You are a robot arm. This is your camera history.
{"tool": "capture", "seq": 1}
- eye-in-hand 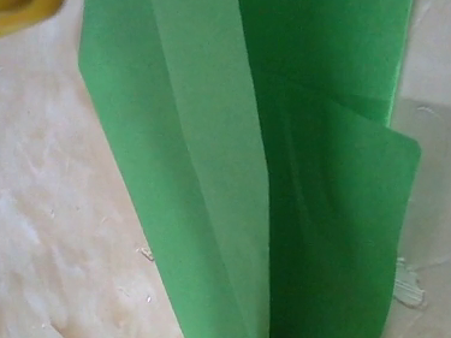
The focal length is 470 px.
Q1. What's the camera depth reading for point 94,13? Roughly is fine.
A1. It's 0.13 meters away.

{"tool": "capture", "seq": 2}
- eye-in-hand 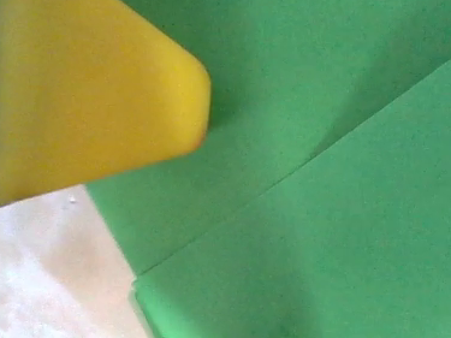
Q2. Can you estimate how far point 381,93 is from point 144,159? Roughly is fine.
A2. About 0.05 meters.

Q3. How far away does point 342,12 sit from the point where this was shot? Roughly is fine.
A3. Close to 0.09 meters.

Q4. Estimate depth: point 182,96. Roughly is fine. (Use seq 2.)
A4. 0.08 meters from the camera.

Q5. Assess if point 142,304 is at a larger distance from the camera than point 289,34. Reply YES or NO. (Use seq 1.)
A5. YES

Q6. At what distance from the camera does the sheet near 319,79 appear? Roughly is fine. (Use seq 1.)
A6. About 0.08 meters.

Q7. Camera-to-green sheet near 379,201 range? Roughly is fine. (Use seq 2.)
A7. It's about 0.09 meters away.

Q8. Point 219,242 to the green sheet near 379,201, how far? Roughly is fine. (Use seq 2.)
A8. Approximately 0.04 meters.

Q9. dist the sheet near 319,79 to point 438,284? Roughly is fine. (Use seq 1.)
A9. Around 0.04 meters, point to point.

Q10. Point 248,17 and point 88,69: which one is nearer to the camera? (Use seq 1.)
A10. Point 248,17, by the look of it.

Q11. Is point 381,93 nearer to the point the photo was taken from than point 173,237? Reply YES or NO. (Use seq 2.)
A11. YES

